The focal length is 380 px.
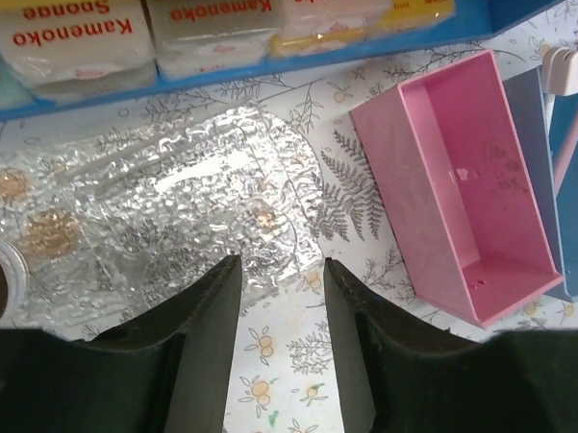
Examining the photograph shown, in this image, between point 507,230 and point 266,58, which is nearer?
point 266,58

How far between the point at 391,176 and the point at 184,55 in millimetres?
158

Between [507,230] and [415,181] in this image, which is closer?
[415,181]

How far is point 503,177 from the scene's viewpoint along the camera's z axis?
26.9 cm

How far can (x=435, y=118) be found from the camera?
309 mm

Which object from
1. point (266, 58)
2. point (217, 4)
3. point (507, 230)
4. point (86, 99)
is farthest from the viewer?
point (507, 230)

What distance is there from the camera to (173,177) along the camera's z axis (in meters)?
0.261

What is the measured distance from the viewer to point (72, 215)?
0.803 ft

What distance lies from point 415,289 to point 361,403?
0.252 meters

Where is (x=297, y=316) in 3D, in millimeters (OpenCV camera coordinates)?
(7, 77, 290)

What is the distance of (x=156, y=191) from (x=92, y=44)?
0.101m

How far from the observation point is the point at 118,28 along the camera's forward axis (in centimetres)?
18.6

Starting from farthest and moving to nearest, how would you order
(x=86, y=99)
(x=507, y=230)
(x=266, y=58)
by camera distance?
(x=507, y=230) > (x=266, y=58) > (x=86, y=99)

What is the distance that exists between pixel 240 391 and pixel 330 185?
0.559 feet

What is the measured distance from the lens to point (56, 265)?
243 mm

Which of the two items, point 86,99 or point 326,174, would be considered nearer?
point 86,99

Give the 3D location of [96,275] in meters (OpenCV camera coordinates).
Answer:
(-0.129, 0.039, 0.250)

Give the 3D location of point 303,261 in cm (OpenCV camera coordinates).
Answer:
(1.1, 3.5, 28.9)

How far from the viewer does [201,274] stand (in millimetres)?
268

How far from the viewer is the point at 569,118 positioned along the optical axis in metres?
0.287

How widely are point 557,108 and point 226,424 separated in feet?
1.194

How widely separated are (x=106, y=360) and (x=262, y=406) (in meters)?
0.276

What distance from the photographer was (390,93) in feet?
0.762
